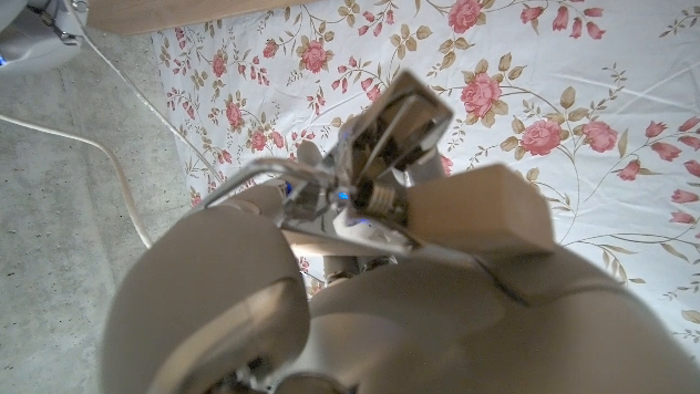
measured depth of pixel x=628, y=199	35 cm.
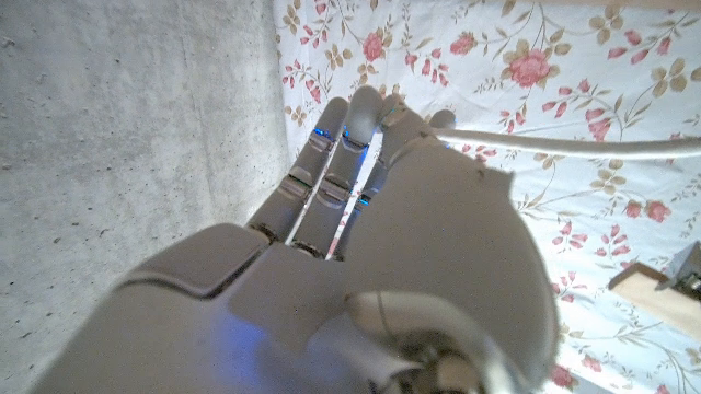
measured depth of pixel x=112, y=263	46 cm.
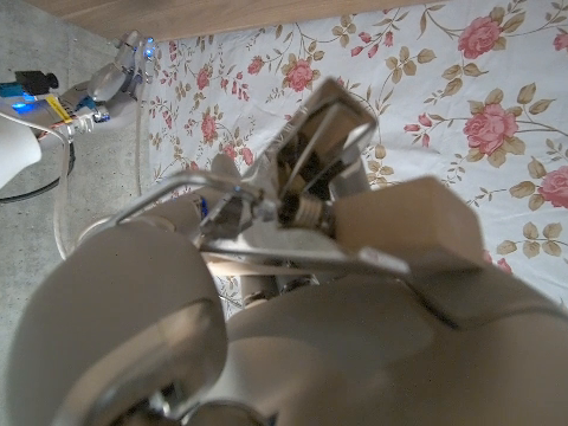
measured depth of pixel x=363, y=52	48 cm.
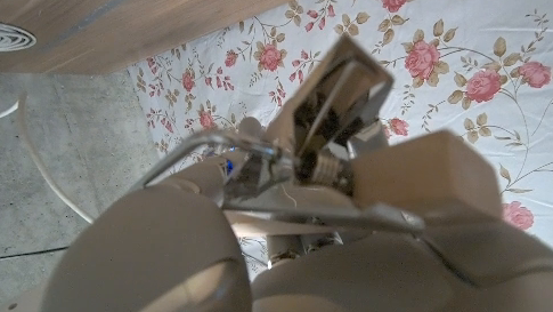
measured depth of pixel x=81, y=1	44 cm.
